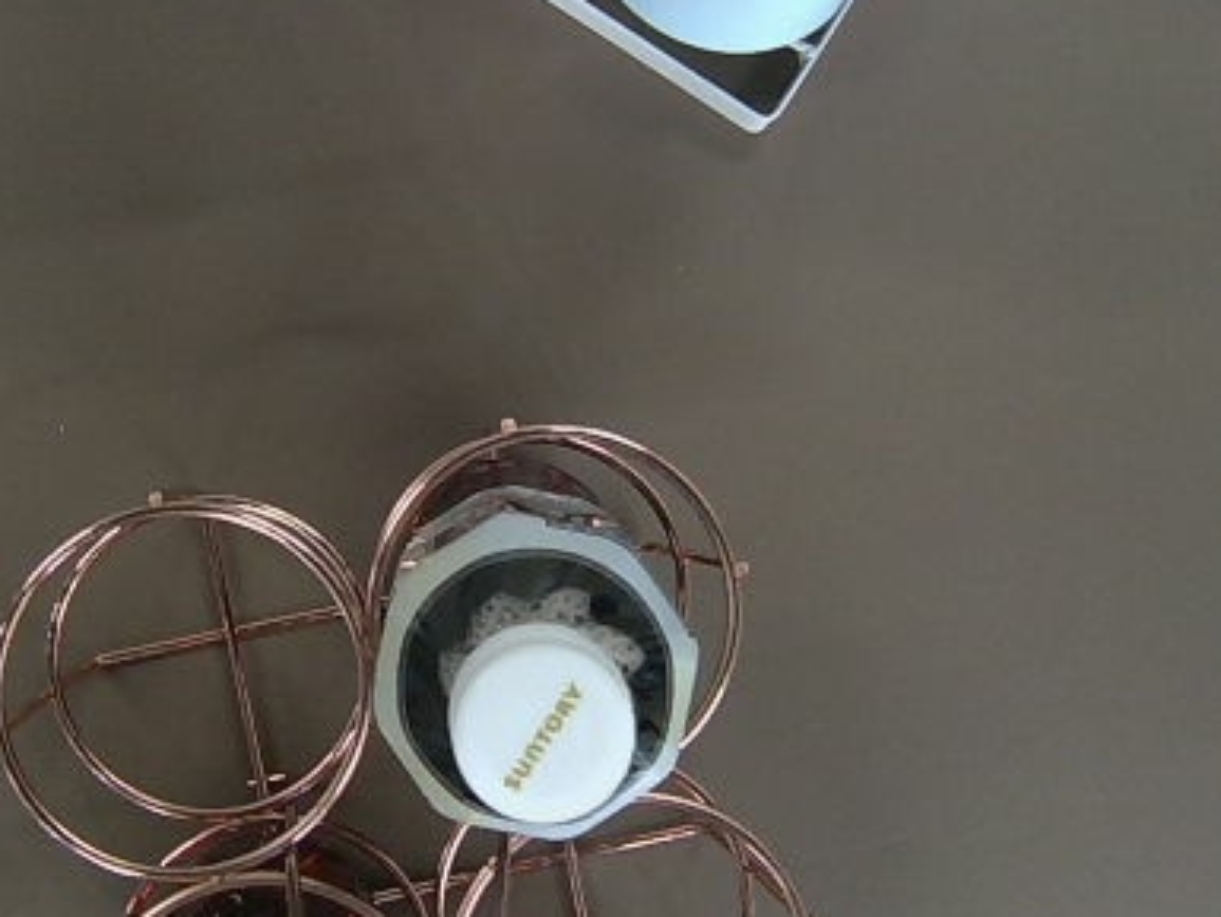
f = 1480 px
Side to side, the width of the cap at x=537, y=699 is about 3 centimeters.
